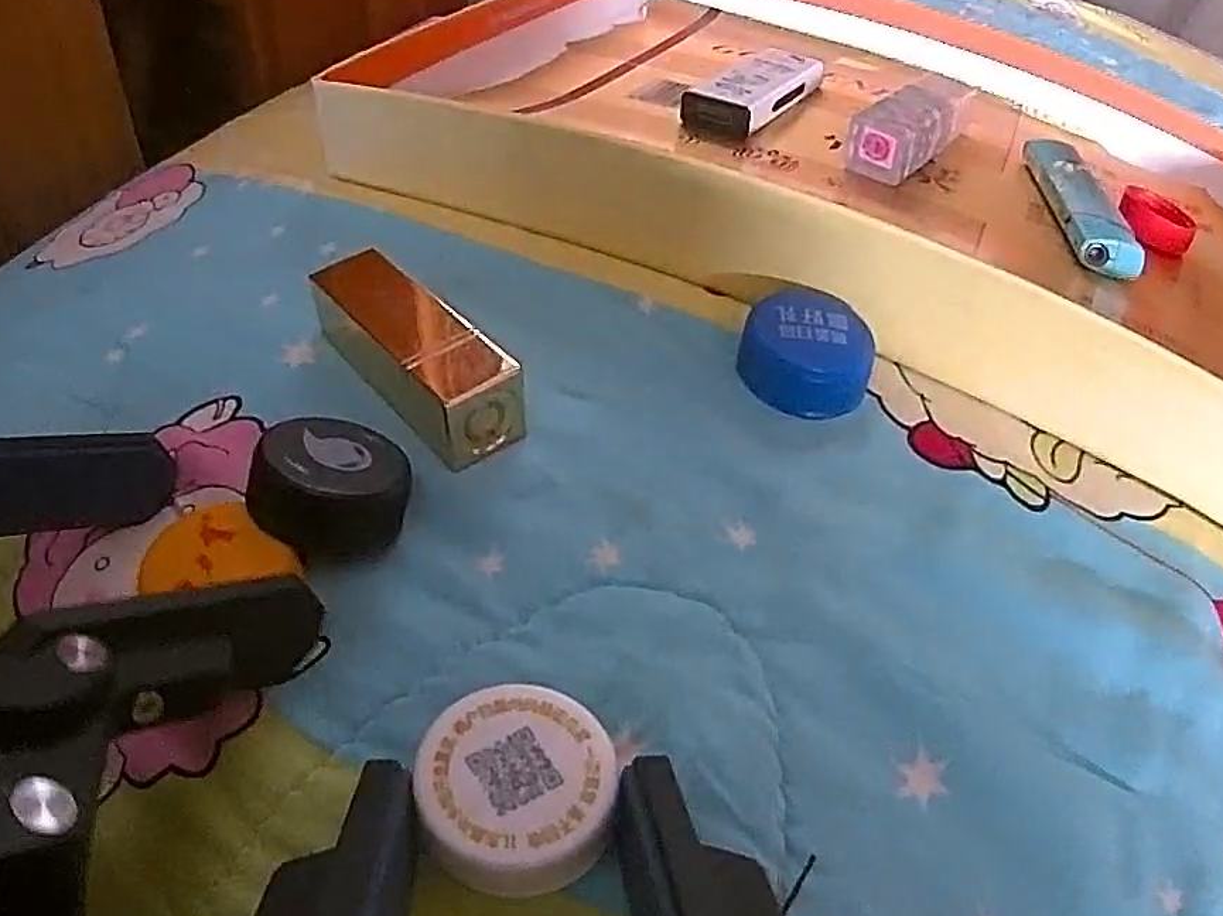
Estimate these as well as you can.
How wide is the white cap, so I know how far to open the claw? Measure in mm.

28 mm.

